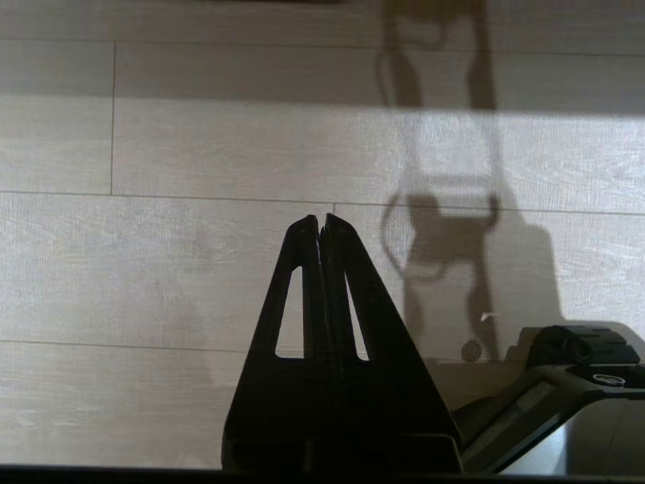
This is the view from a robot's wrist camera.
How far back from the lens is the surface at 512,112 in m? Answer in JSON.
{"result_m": 0.575}

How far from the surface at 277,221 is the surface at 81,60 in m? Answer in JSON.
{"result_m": 0.327}

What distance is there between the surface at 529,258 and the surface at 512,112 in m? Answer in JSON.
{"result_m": 0.186}

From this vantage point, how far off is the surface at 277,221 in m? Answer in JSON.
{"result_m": 0.562}

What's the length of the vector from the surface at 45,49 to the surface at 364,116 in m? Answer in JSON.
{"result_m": 0.420}

